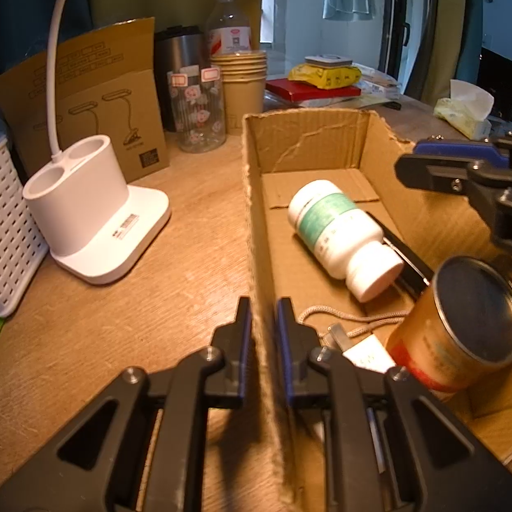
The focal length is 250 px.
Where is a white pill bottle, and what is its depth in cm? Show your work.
Location: (342, 235)
Edges: (317, 259), (370, 217)
Span in pixels = sqrt((370 - 317)^2 + (259 - 217)^2) = 68 px
True span ≈ 4.0 cm
Depth = focal length * true span / span in pixels = 250 * 4.0 / 68 = 14.7 cm
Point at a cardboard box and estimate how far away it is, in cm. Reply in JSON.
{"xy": [106, 87], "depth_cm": 16.9}
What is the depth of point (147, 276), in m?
0.165
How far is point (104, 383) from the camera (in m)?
0.109
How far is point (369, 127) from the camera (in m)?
0.210
